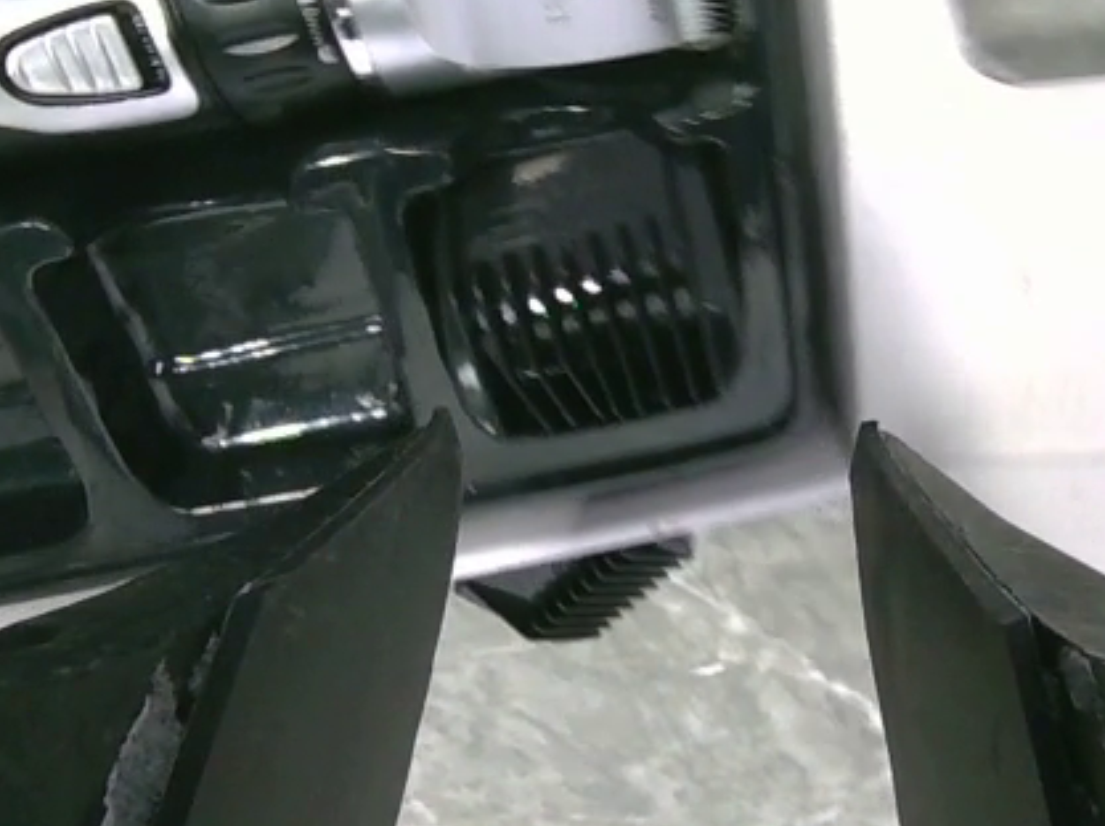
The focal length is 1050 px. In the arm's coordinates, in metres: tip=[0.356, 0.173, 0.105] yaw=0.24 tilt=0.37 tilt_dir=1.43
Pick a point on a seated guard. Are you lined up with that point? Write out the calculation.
Seated guard: at (594, 319)
Spot straight below the gripper: (629, 323)
Gap right in the image ≈ -0.006 m
Gap up in the image ≈ 0.000 m
Image right, in the arm's axes = (cos(yaw), sin(yaw)) = (cos(0.24), sin(0.24)) = (0.971, 0.238)
Image up, in the arm's axes = (-sin(yaw), cos(yaw)) = (-0.238, 0.971)
Move = gap right × image right + gap up × image up = -0.006 × (0.971, 0.238) + 0.000 × (-0.238, 0.971) = (-0.006, -0.001) m
Goal = tip + move = (0.356, 0.173) + (-0.006, -0.001) = (0.350, 0.172) m
Length of the move = √((-0.006)² + (-0.001)²) = 0.006 m
Lined up (within 0.02 m)? 0.006 < 0.02, so yes
